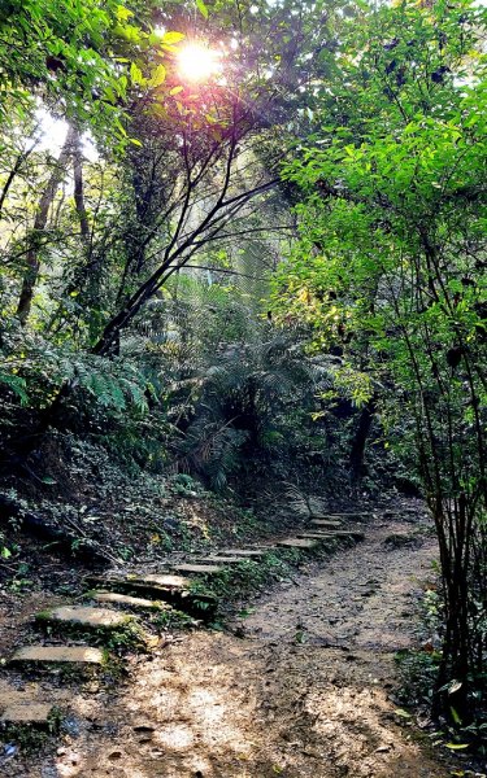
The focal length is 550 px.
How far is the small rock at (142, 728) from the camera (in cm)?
248.6
